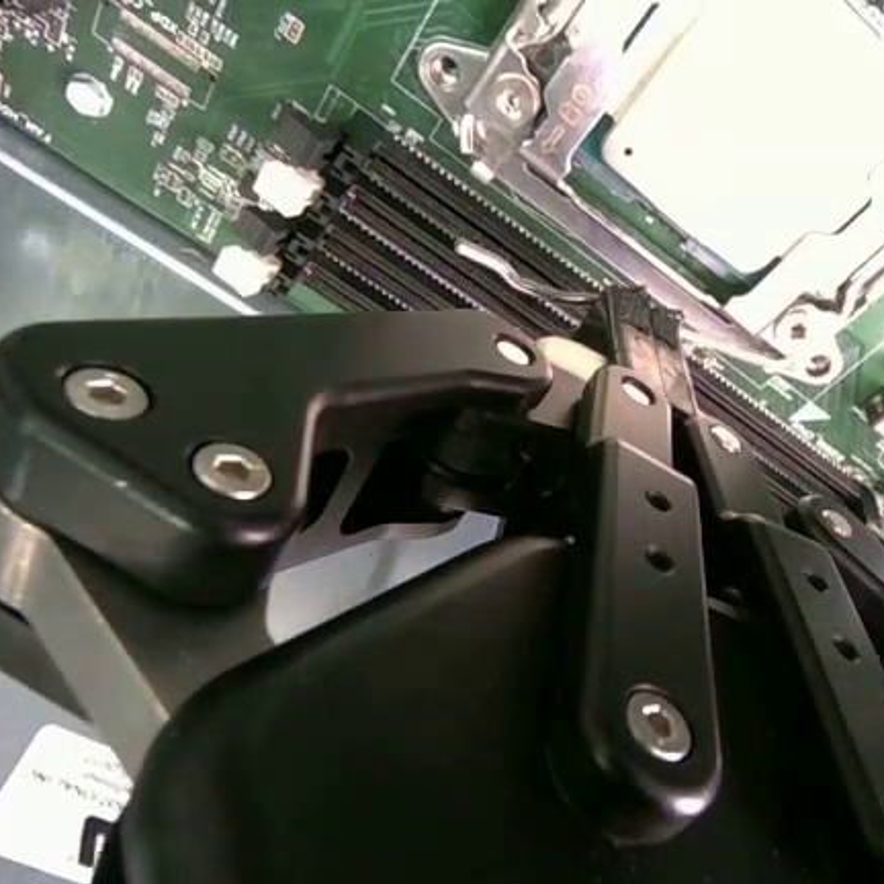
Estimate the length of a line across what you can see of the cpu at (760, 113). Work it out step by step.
Physical span ≈ 4.3 cm
Endpoints: (676, 46), (864, 197)
Apparent span = sqrt((864 - 676)^2 + (197 - 46)^2) = 241 px
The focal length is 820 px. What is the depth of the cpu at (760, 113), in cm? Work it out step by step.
Distance = focal length * physical span / apparent span = 820 * 4.3 / 241 = 14.6 cm
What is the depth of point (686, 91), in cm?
13.6
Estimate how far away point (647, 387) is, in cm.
13.0
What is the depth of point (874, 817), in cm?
7.1
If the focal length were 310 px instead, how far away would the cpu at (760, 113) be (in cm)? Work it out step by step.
Distance = focal length * physical span / apparent span = 310 * 4.3 / 241 = 5.5 cm
